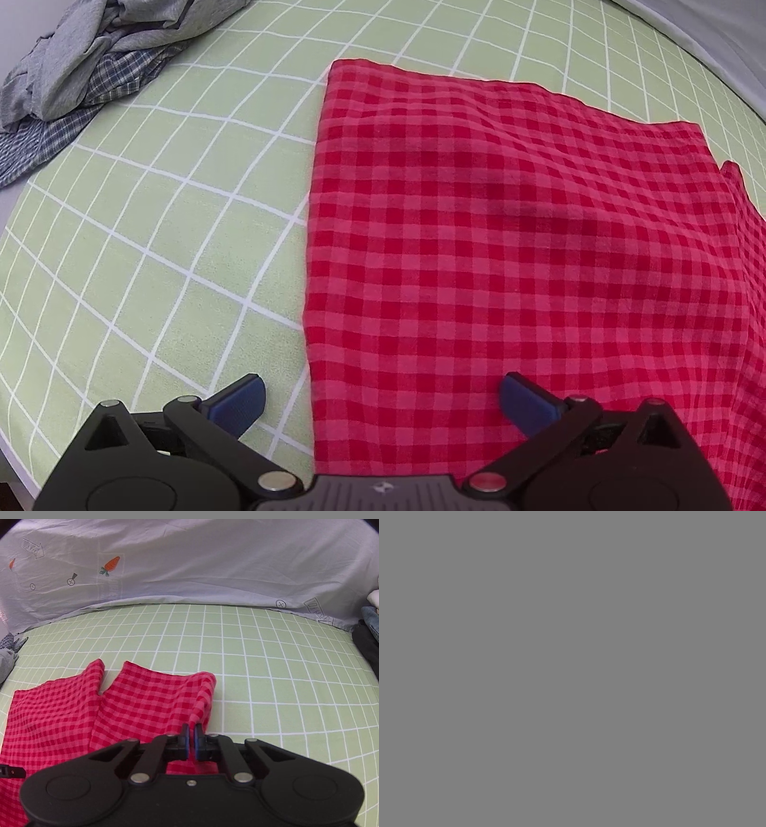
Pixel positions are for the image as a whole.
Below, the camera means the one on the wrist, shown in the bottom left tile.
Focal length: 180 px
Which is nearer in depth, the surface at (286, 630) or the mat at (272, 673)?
The mat at (272, 673), it seems.
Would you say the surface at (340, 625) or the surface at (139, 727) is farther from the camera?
Looks like the surface at (340, 625).
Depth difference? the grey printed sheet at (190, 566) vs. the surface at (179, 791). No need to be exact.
Around 311 mm, I think.
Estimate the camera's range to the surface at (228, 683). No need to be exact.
253 mm.
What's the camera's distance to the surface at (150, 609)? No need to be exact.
I'd say 405 mm.
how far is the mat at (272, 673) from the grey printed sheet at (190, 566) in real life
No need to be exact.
Just about 315 mm.
